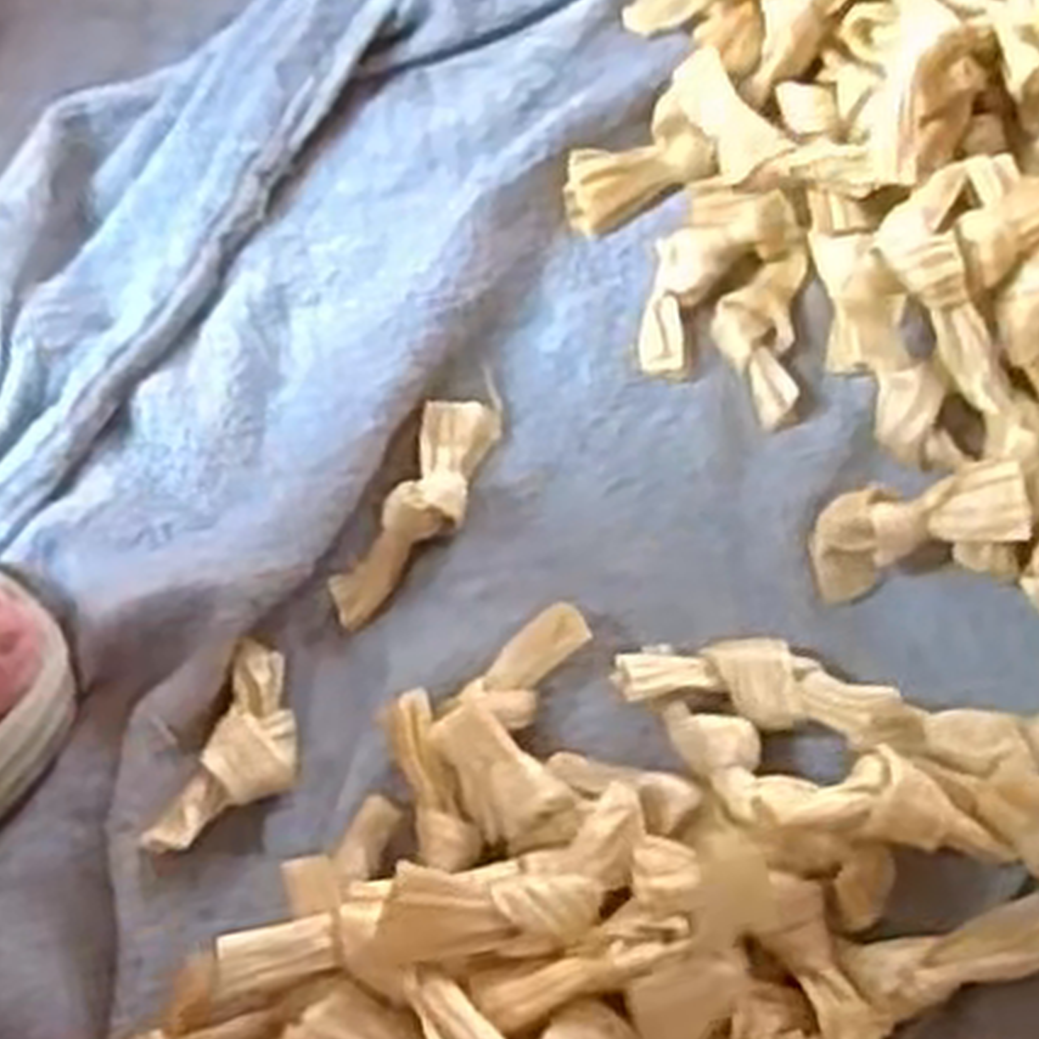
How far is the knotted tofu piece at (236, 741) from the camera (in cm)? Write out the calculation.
Opposite edges: (274, 650), (166, 857)
Physical span ≈ 6.4 cm
Apparent span = √((274 − 166)² + (857 − 650)²) = 233 px
Focal length ≈ 1720 px
Depth = focal length × physical span / apparent span = 1720 × 6.4 / 233 = 47.2 cm
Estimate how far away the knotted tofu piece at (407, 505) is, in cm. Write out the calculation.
Opposite edges: (477, 399), (354, 631)
Physical span ≈ 7.7 cm
Apparent span = √((477 − 354)² + (631 − 399)²) = 263 px
Depth = focal length × physical span / apparent span = 1720 × 7.7 / 263 = 50.4 cm
